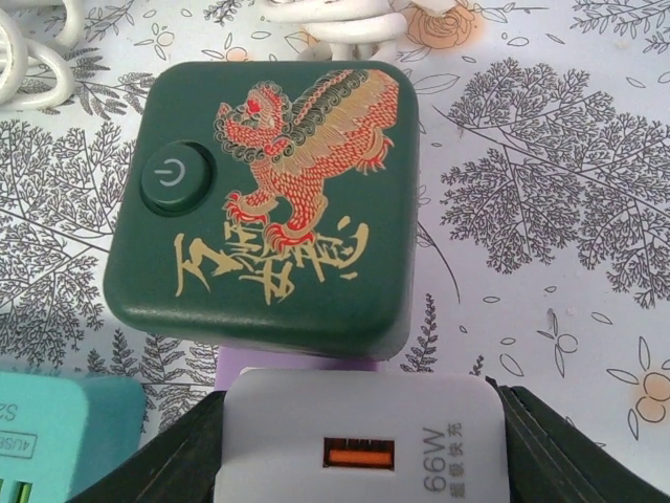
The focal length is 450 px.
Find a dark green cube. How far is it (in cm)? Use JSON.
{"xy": [260, 262], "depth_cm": 7.8}
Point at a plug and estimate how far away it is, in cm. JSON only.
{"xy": [342, 435], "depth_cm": 7.7}
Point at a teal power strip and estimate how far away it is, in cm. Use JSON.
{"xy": [22, 435], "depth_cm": 13.3}
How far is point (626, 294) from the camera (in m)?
0.16
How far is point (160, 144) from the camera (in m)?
0.09
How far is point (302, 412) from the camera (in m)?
0.08
